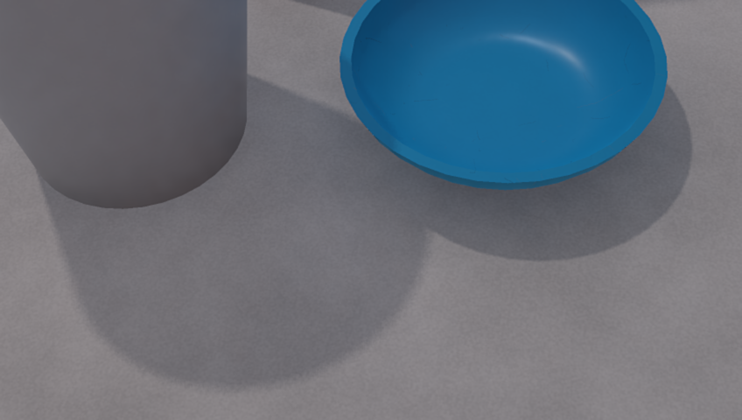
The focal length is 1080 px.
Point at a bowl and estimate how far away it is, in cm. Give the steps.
Pixel: (504, 85)
Endpoints: (346, 94), (663, 94)
Span in the image = 663 - 346 = 317 px
Physical span ≈ 7.7 cm
Distance = focal length · physical span / span in the image = 1080 · 7.7 / 317 = 26.2 cm
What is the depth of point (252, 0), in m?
0.320
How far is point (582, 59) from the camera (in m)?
0.291
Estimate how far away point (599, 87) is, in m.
0.284
